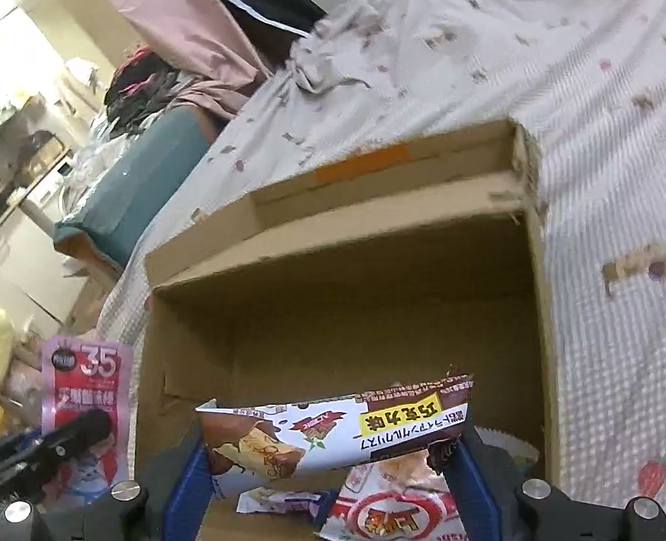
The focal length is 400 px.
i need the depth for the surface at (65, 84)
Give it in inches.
89 inches.
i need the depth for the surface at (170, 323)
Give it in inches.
12 inches.
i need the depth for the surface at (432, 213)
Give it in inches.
8 inches.
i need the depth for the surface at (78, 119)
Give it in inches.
95 inches.
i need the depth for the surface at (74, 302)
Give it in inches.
90 inches.
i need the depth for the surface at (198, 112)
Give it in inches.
33 inches.
